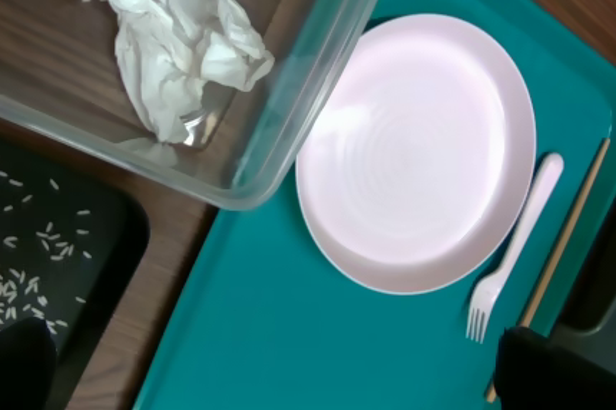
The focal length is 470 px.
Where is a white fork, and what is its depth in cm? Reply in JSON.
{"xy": [490, 287], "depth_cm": 36.3}
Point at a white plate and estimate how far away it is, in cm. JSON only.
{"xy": [416, 158], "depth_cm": 32.8}
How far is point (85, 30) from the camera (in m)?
0.252
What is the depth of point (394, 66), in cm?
30.7
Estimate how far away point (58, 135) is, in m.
0.167
